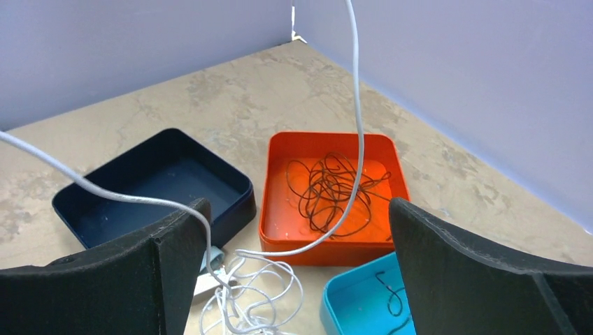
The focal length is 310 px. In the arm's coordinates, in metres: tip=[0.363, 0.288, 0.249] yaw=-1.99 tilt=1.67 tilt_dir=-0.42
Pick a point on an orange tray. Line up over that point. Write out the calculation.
Orange tray: pixel (336, 247)
Spot straight below the gripper: below the image
Gap right in the image ≈ 0.042 m
Gap up in the image ≈ 0.085 m
Image right, in the arm's axes = (cos(yaw), sin(yaw)) = (cos(-1.99), sin(-1.99)) = (-0.407, -0.913)
Image up, in the arm's axes = (-sin(yaw), cos(yaw)) = (0.913, -0.407)
Move = gap right · image right + gap up · image up = 0.042 · (-0.407, -0.913) + 0.085 · (0.913, -0.407) = (0.061, -0.073) m
Target = tip + move = (0.363, 0.288) + (0.061, -0.073) = (0.424, 0.215) m
Length of the move = √(0.061² + (-0.073)²) = 0.095 m
Lined up before the move (within 0.02 m)? 0.095 ≥ 0.02, so no
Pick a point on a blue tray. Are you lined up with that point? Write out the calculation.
Blue tray: pixel (363, 310)
Spot straight below the gripper: below the image
Gap right in the image ≈ 0.073 m
Gap up in the image ≈ 0.033 m
Image right, in the arm's axes = (cos(yaw), sin(yaw)) = (cos(-1.99), sin(-1.99)) = (-0.407, -0.913)
Image up, in the arm's axes = (-sin(yaw), cos(yaw)) = (0.913, -0.407)
Move = gap right · image right + gap up · image up = 0.073 · (-0.407, -0.913) + 0.033 · (0.913, -0.407) = (0.000, -0.080) m
Target = tip + move = (0.363, 0.288) + (0.000, -0.080) = (0.363, 0.208) m
Length of the move = √(0.000² + (-0.080)²) = 0.080 m
Lined up (within 0.02 m)? 0.080 ≥ 0.02, so no
